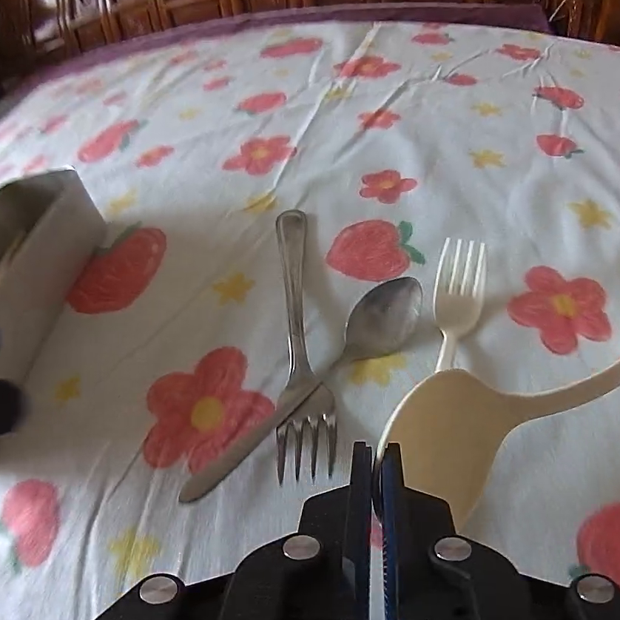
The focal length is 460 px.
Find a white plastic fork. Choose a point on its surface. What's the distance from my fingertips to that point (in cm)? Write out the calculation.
Where the fingertips would meet: at (379, 471), depth ≈ 12.9 cm
White plastic fork: at (458, 299), depth ≈ 22.4 cm
Ahead = object depth - fingertip depth = 22.4 - 12.9 = 9.5 cm
Right of the fingertips ≈ 4.0 cm
Down from the fingertips ≈ -6.0 cm
Straight-line distance = √(ahead² + right² + down²) = √(9.5² + 4.0² + (-6.0)²) = 11.9 cm
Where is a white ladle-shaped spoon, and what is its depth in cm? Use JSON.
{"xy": [450, 426], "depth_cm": 14.9}
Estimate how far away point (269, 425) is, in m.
0.194
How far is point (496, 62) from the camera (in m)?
0.403
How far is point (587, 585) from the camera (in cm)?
6.5
